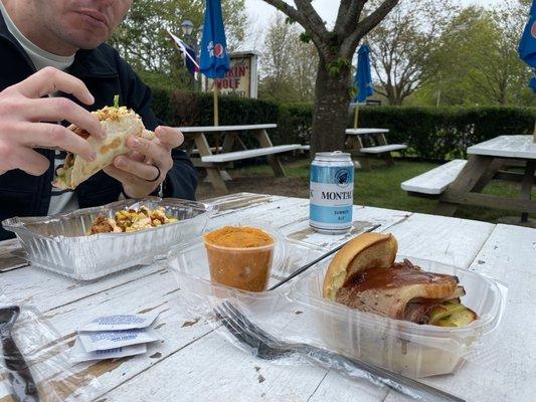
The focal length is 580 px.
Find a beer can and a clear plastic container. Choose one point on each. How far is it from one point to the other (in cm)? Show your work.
Beer can: pixel (331, 192), depth ≈ 82.7 cm
Clear plastic container: pixel (406, 335), depth ≈ 49.8 cm
Difference across the image ≈ 13.1 cm
Depth difference = 82.7 - 49.8 = 32.9 cm
Straight-line distance = sqrt(difference across the image^2 + depth difference^2) = sqrt(13.1^2 + 32.9^2) = 35.4 cm
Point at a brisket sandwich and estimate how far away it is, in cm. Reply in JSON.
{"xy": [393, 285], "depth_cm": 52.5}
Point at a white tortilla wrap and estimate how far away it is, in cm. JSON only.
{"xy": [103, 148], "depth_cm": 75.4}
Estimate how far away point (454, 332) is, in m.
0.493
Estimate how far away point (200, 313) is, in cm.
60.9
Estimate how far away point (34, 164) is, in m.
0.666
